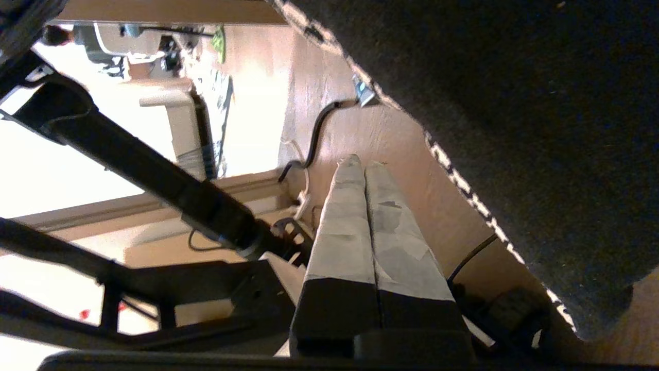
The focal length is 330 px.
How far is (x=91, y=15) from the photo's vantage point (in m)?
0.56

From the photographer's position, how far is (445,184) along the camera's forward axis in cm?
78.5

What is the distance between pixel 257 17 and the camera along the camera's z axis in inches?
26.76

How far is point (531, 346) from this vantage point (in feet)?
1.89
